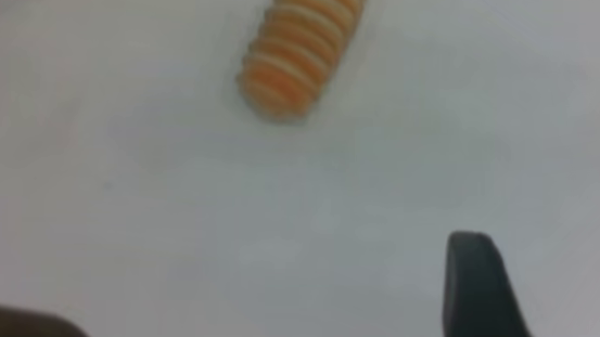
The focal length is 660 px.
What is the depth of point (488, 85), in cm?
50.4
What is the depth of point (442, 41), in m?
0.518
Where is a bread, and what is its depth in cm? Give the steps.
Location: (304, 31)
Endpoints: (265, 13), (344, 51)
Size in pixels = √((344 - 265)² + (51 - 13)²) = 88 px
Real size ≈ 6.3 cm
Distance from the camera = focal length × real size / size in pixels = 660 × 6.3 / 88 = 47.2 cm
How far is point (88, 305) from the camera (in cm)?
40.8
